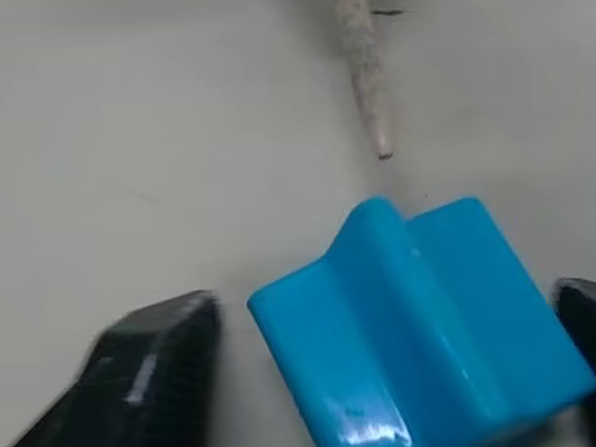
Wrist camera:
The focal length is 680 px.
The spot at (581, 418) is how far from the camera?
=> 3.7 in
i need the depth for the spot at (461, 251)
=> 3.3 in
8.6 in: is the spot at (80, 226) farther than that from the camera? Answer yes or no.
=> no
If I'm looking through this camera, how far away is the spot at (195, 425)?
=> 3.6 in
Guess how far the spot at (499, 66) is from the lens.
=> 4.9 in
